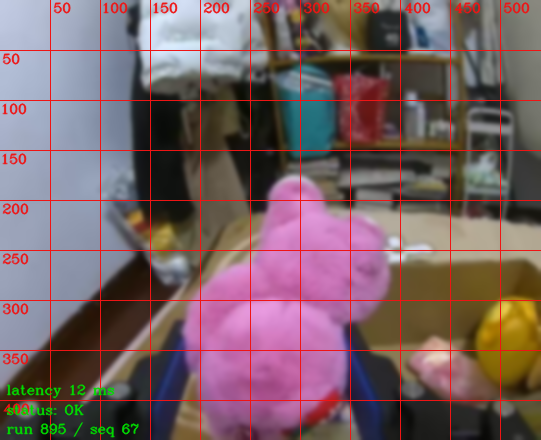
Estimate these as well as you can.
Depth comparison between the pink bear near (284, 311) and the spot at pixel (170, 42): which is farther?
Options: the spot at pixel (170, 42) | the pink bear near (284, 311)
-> the spot at pixel (170, 42)
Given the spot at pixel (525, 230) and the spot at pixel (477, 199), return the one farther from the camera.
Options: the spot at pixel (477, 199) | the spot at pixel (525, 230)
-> the spot at pixel (477, 199)
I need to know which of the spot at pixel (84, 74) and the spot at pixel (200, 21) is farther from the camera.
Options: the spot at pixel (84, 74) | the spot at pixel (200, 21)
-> the spot at pixel (84, 74)
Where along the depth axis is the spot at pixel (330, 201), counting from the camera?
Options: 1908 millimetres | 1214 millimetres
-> 1214 millimetres
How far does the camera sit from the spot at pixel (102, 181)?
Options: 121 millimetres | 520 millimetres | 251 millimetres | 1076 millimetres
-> 1076 millimetres
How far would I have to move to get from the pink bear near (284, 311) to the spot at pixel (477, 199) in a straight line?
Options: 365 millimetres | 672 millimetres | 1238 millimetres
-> 1238 millimetres
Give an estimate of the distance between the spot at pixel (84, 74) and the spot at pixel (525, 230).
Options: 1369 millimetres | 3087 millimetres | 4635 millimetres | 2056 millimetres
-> 1369 millimetres
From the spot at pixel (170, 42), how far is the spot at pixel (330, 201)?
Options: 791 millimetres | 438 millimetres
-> 791 millimetres
